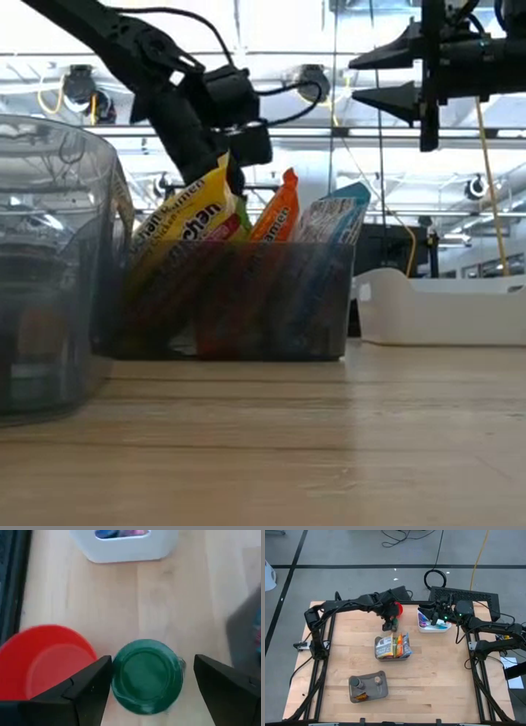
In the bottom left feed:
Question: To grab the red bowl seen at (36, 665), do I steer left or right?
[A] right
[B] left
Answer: B

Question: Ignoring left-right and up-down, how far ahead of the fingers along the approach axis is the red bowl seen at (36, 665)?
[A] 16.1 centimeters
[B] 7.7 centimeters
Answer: B

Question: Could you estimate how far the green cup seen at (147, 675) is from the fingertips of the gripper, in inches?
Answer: 0.5 inches

